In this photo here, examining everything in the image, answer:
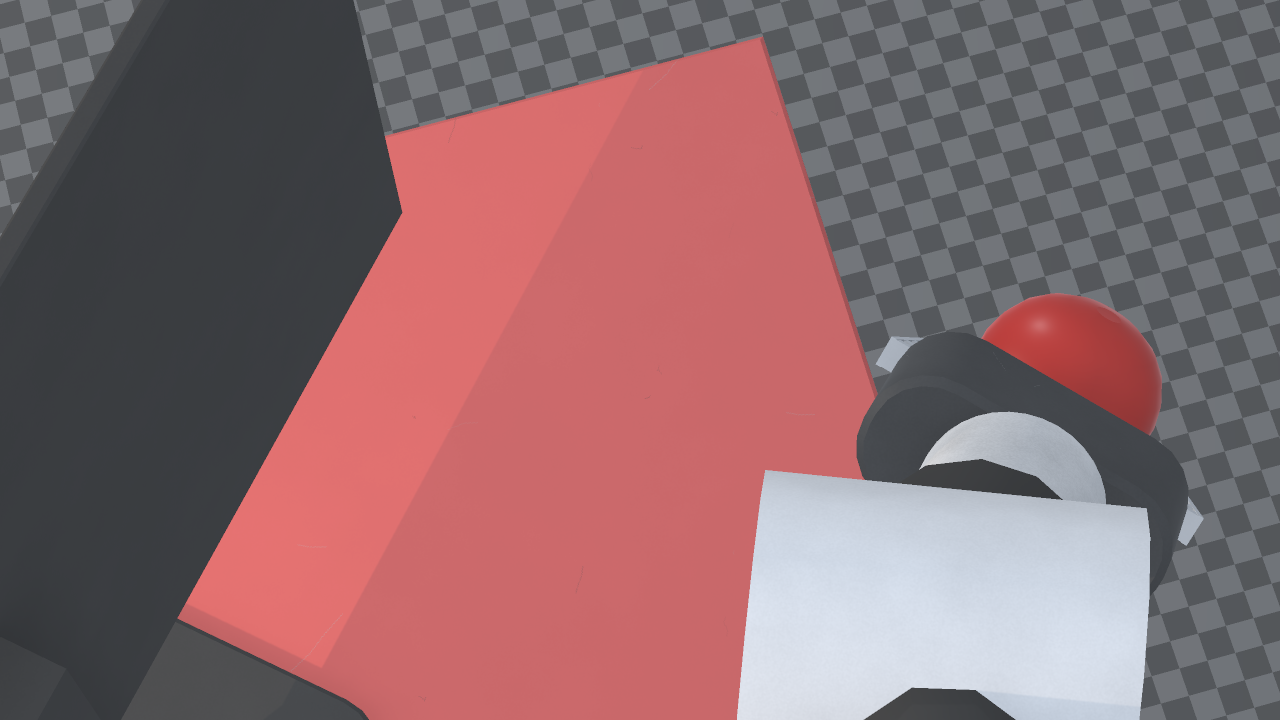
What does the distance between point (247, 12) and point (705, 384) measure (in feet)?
1.32

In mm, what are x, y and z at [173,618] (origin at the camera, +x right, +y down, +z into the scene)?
(-180, 100, 1352)

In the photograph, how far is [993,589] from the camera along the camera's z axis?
981mm

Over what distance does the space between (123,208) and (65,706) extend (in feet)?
0.59

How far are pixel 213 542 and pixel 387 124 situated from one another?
1.06 metres

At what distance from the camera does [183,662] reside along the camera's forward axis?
4.716ft

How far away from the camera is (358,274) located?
1391 mm

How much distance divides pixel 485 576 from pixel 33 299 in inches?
16.84

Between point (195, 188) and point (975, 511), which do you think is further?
point (195, 188)

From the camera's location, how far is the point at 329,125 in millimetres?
1270

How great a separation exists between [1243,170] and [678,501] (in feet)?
3.27

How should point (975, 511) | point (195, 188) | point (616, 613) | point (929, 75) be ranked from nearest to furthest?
point (975, 511) → point (195, 188) → point (616, 613) → point (929, 75)

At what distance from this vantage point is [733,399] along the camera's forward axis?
1.48 meters

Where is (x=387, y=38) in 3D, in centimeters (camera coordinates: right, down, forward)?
(-17.4, -22.1, 241.5)

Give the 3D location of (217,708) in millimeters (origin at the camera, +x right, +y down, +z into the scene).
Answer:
(-172, 142, 1430)

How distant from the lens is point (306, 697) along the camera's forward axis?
1.43 metres

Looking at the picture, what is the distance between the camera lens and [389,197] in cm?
138.6

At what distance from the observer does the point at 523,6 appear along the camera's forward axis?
2421 millimetres

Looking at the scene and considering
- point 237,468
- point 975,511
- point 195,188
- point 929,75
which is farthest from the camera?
point 929,75

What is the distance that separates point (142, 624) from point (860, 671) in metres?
0.42

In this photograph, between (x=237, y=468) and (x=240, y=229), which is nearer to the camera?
(x=240, y=229)

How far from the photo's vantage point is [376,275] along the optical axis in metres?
1.50

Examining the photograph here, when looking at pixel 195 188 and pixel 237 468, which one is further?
pixel 237 468
